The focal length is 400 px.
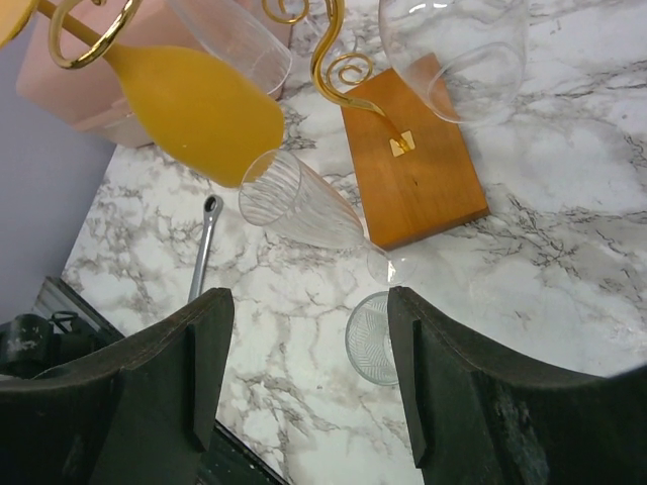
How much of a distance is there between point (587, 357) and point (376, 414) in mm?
195

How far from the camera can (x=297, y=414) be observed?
17.41 inches

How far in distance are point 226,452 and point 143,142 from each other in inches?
23.06

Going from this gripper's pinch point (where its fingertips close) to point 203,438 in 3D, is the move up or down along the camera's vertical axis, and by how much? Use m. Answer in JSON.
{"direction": "down", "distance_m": 0.036}

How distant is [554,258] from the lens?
1.129 ft

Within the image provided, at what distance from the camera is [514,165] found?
0.384m

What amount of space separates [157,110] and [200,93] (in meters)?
0.029

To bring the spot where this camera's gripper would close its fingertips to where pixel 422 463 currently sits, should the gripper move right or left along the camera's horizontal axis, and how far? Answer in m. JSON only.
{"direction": "right", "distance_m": 0.032}

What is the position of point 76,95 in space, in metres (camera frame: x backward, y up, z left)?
(-0.616, 0.234, 0.392)

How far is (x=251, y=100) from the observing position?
0.274 meters

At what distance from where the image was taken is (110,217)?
2.583 feet

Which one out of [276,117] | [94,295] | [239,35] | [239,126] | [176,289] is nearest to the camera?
[239,126]

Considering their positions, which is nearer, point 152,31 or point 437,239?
point 437,239

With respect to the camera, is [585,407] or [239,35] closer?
[585,407]

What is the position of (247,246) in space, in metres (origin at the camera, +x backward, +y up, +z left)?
(-0.554, -0.002, 0.110)

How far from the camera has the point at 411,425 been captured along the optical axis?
0.117 m

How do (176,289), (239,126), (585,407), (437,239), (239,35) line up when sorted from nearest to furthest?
1. (585,407)
2. (239,126)
3. (239,35)
4. (437,239)
5. (176,289)

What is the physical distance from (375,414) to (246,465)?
7.16 inches

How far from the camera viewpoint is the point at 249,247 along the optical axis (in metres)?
0.552

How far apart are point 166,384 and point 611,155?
0.395 metres

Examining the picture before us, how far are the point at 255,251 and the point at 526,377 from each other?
19.53 inches

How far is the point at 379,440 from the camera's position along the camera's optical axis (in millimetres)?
386

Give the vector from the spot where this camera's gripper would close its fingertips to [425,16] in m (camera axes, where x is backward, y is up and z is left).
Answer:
(-0.051, 0.136, -0.056)

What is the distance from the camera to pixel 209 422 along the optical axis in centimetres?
11.9

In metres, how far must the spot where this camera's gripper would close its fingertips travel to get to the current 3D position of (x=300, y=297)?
0.336

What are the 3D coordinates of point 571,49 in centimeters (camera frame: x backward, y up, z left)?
(-38.3, 19.1, -24.0)

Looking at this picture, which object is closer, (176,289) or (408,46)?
(408,46)
